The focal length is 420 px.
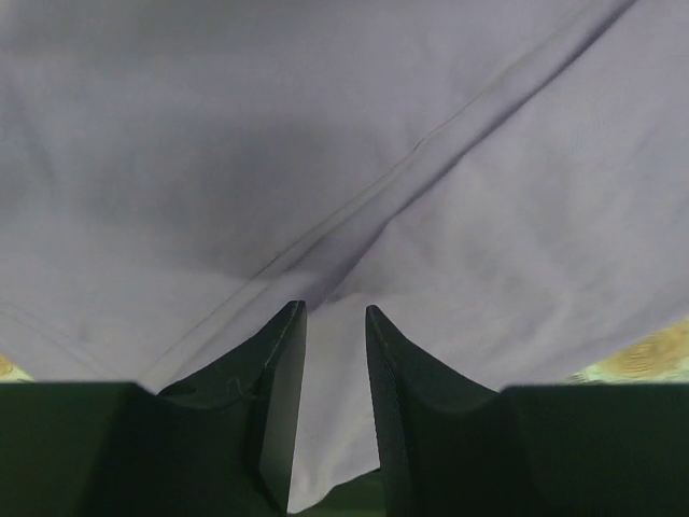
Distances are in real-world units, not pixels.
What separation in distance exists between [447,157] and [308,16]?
0.062 meters

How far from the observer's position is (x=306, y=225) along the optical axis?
0.160m

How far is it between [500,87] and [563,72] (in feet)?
0.061

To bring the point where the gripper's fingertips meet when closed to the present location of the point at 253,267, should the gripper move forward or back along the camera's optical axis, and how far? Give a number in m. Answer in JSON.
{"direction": "forward", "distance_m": 0.022}

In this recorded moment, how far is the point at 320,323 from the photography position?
187mm

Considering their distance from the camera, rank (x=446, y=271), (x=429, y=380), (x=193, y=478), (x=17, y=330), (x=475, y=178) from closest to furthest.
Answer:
(x=193, y=478)
(x=429, y=380)
(x=475, y=178)
(x=446, y=271)
(x=17, y=330)

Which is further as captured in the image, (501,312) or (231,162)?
(501,312)

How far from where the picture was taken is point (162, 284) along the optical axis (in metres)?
0.178

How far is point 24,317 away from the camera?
192mm

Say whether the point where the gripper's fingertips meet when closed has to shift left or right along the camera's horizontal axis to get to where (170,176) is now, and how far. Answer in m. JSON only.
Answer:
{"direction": "left", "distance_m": 0.058}

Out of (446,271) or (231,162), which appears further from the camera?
(446,271)

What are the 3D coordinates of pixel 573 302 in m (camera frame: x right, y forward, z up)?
(0.099, 0.176, -0.017)

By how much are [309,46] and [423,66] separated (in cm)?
3.5

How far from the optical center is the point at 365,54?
4.93 inches

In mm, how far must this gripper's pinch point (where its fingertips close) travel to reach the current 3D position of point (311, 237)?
32

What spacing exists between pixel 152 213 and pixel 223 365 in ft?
0.304

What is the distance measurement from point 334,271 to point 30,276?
13.0 centimetres

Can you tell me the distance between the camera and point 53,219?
0.530ft

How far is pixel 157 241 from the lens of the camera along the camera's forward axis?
16.6 centimetres

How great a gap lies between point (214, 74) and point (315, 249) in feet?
0.231

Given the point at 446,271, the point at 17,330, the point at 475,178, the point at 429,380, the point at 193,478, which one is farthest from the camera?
the point at 17,330

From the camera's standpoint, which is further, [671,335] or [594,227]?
[671,335]

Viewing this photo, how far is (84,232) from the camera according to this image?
165 millimetres

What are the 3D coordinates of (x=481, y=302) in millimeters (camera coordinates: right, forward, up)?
(61, 178, -17)

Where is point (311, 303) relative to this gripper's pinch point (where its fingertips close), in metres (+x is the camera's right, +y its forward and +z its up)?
(-0.009, 0.031, 0.001)

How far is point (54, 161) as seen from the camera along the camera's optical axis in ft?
0.486

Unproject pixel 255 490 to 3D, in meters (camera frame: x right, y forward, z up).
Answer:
(-0.013, 0.070, -0.038)
